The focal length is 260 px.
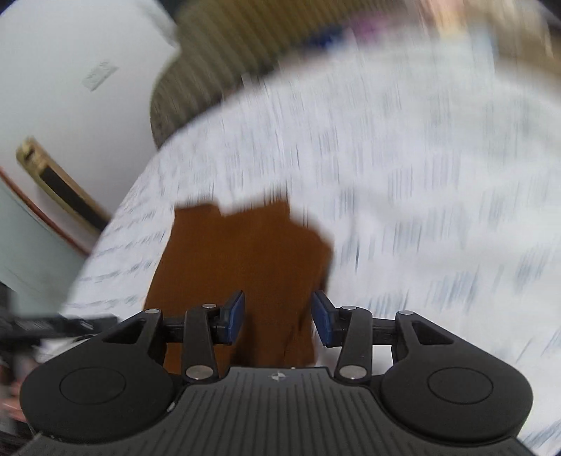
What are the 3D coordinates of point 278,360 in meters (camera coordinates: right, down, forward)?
(0.002, 0.092, 0.176)

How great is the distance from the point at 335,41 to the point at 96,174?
1.313 m

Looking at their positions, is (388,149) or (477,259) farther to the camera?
(388,149)

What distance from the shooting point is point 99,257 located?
511 millimetres

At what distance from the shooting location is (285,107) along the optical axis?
0.532 metres

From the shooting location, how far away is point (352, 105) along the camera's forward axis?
404mm

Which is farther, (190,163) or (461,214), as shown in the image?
(190,163)

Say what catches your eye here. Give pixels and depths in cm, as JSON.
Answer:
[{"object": "striped headboard", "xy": [224, 70], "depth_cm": 112.9}]

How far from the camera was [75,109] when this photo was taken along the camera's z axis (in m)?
0.902

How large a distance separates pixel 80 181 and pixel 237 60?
3.407 ft

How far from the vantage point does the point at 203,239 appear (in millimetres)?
341

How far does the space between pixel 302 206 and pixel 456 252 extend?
7.30 inches

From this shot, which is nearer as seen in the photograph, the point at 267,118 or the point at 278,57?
the point at 267,118

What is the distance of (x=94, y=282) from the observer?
0.463 m

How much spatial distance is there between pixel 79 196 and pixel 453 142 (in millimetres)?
1290

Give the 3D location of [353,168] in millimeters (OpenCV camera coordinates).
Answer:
(97, -82, 309)

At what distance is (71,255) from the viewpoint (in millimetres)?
1121

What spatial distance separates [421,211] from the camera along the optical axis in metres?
0.223
